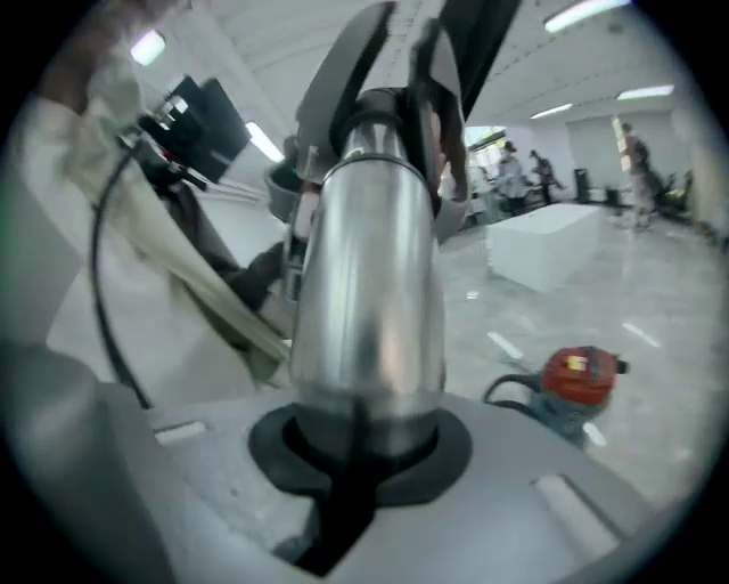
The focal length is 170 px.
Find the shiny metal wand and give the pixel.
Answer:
(370,273)

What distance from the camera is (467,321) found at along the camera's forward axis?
1.383 meters

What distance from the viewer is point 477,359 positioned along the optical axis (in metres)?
1.022

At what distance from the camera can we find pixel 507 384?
76.9cm

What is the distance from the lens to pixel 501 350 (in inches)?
38.64

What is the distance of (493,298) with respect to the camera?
1.469 meters

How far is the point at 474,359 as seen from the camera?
1037mm

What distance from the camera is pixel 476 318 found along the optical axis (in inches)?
53.45

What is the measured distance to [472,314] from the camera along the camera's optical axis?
4.681ft

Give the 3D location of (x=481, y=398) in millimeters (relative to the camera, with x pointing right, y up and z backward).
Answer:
(665, -615, -790)
